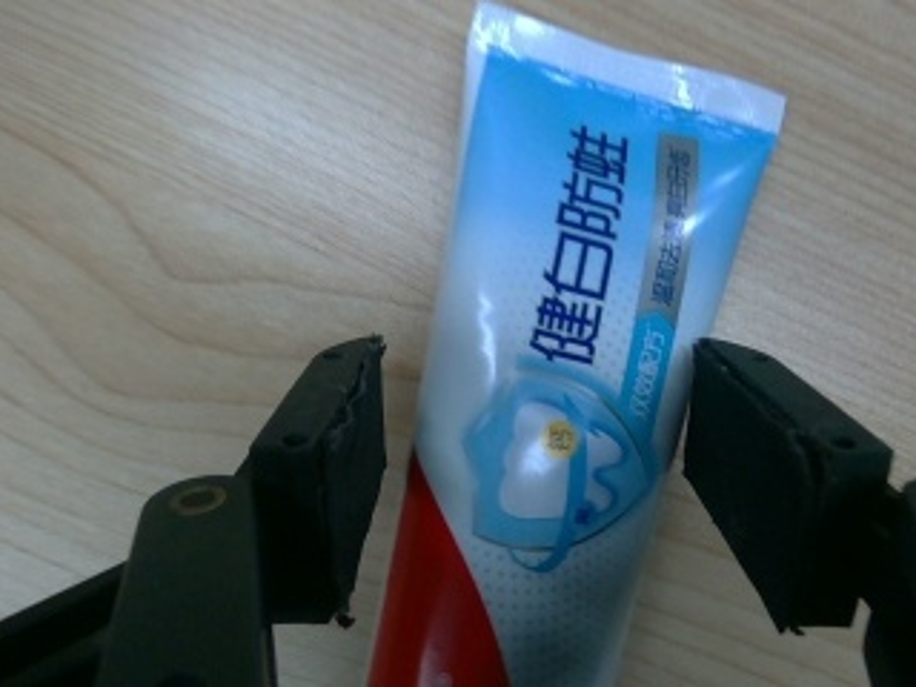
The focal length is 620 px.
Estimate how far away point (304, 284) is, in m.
0.118
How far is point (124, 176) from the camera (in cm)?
11.7
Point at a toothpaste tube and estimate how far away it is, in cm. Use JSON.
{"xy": [619, 141], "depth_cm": 10.5}
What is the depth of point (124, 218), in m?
0.117
